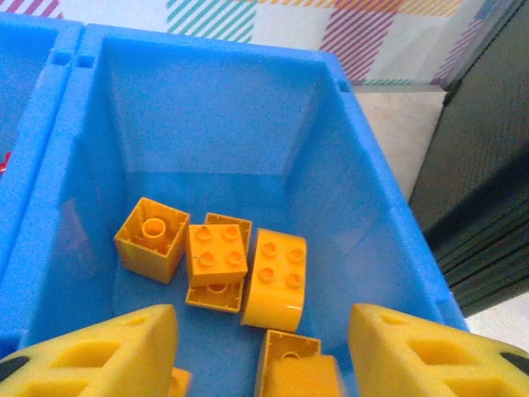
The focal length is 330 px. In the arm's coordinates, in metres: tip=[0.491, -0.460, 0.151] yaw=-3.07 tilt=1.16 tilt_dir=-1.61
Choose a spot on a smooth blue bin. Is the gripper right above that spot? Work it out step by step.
Smooth blue bin: at (207, 107)
Where the gripper would land: (213, 391)
Error right in the image ≈ -0.026 m
Error up in the image ≈ 0.162 m
Image right, in the arm's axes = (cos(yaw), sin(yaw)) = (cos(-3.07), sin(-3.07)) = (-0.997, -0.072)
Image up, in the arm's axes = (-sin(yaw), cos(yaw)) = (0.072, -0.997)
Move = error right · image right + error up · image up = -0.026 · (-0.997, -0.072) + 0.162 · (0.072, -0.997) = (0.038, -0.160) m
New position = tip + move = (0.491, -0.460) + (0.038, -0.160) = (0.529, -0.620) m
Distance to move = √(0.038² + (-0.160)²) = 0.164 m
Lined up (within 0.02 m)? 0.164 ≥ 0.02, so no
